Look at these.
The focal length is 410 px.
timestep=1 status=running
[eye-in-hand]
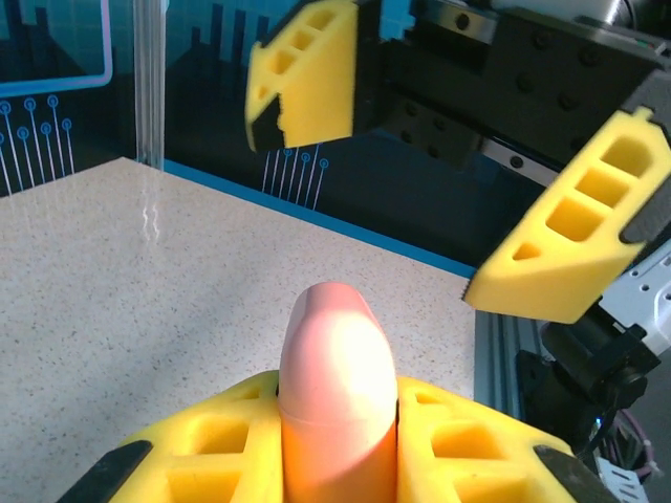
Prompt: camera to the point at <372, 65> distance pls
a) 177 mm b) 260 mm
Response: a) 177 mm

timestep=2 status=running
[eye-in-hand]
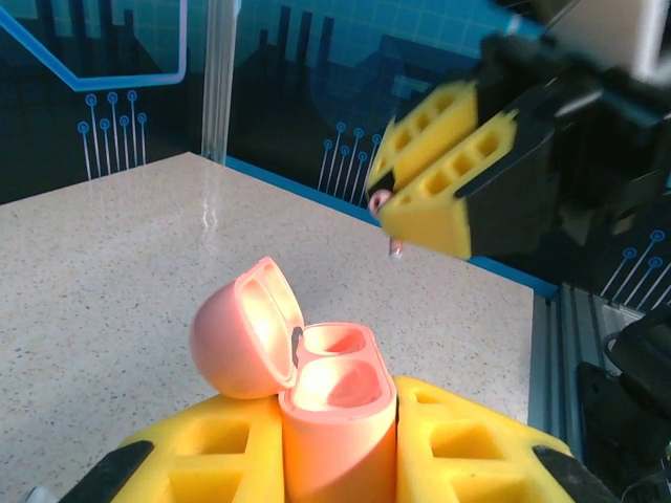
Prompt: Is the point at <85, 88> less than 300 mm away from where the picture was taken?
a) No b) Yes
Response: a) No

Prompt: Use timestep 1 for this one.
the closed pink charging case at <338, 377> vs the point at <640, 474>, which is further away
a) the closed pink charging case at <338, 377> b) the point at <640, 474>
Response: b) the point at <640, 474>

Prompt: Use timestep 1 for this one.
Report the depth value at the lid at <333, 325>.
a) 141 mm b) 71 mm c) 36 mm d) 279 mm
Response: b) 71 mm

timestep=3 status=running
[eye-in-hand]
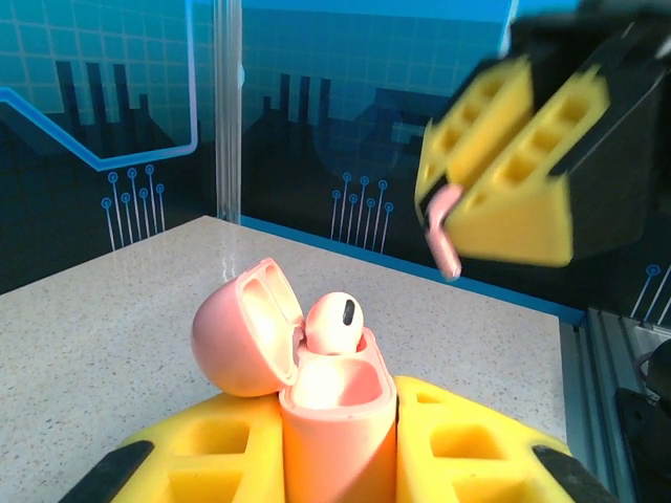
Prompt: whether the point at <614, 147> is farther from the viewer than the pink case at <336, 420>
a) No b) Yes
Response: b) Yes

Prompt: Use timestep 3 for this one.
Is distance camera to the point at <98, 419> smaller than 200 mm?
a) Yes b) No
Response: b) No

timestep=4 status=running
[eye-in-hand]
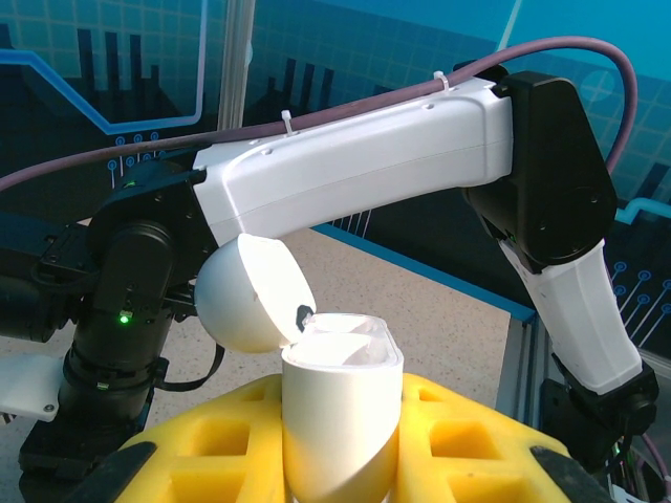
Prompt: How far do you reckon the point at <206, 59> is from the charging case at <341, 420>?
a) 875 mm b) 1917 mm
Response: a) 875 mm

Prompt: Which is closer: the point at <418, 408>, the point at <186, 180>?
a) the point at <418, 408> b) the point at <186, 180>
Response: a) the point at <418, 408>

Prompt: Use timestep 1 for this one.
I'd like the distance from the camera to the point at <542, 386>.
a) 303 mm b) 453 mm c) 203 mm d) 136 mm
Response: b) 453 mm

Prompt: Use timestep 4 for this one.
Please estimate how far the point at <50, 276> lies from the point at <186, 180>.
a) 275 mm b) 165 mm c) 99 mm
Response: c) 99 mm

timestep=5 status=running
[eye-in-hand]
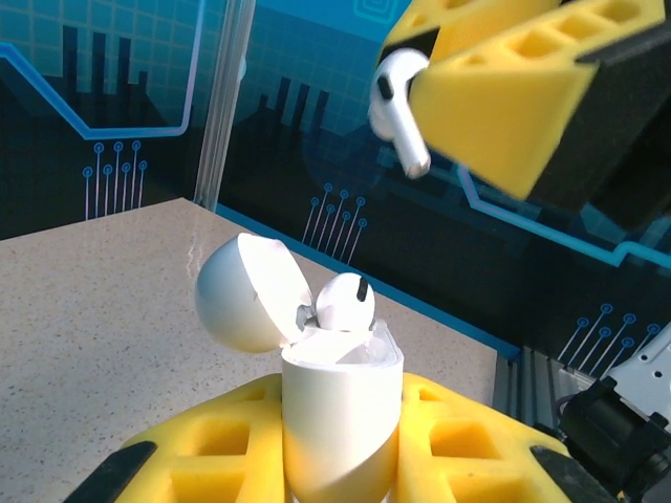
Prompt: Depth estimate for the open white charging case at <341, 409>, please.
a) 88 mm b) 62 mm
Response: b) 62 mm

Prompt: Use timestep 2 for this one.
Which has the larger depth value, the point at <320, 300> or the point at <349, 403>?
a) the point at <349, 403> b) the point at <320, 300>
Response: b) the point at <320, 300>

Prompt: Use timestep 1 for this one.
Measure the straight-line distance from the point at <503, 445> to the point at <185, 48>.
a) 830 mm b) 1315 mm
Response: a) 830 mm

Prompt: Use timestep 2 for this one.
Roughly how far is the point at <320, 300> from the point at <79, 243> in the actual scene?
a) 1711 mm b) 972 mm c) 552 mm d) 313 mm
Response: d) 313 mm

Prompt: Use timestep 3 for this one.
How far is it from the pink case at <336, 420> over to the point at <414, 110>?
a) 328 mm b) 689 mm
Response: b) 689 mm

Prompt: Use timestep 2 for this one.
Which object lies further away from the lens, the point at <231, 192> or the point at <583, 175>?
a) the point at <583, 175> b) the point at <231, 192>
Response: b) the point at <231, 192>

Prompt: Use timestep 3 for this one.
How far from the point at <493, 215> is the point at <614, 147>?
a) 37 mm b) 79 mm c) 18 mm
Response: a) 37 mm

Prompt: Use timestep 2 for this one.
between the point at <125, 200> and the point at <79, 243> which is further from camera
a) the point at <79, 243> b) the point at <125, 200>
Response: b) the point at <125, 200>

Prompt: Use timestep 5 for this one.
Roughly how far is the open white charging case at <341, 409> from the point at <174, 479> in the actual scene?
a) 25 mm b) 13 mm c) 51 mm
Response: a) 25 mm

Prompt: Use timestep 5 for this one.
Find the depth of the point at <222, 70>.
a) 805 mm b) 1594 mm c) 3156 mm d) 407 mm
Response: a) 805 mm

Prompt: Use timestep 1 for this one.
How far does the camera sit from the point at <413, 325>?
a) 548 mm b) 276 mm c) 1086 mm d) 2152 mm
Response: a) 548 mm

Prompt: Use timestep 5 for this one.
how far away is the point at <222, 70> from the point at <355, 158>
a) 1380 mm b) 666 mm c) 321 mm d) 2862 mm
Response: c) 321 mm

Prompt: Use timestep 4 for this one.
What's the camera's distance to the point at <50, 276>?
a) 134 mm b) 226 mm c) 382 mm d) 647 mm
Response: b) 226 mm

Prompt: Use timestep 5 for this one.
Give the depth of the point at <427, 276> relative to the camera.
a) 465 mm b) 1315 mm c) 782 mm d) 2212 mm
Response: c) 782 mm

